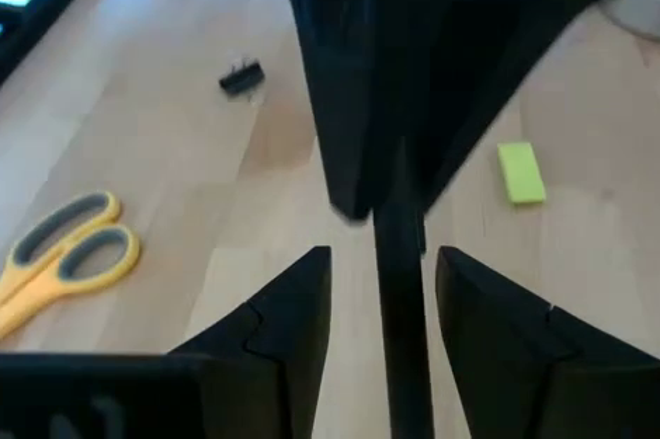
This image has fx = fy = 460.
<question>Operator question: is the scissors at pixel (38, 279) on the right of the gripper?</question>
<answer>Nope.</answer>
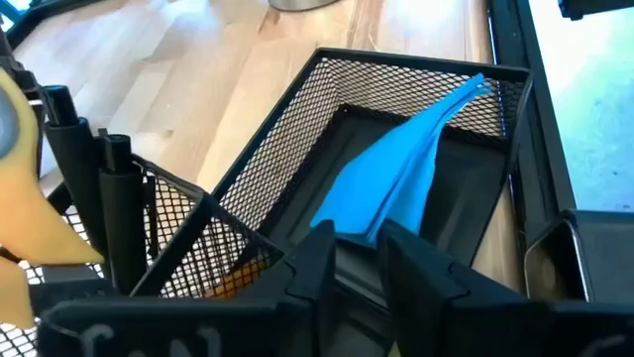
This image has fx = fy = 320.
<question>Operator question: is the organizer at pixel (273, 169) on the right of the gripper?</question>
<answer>Nope.</answer>
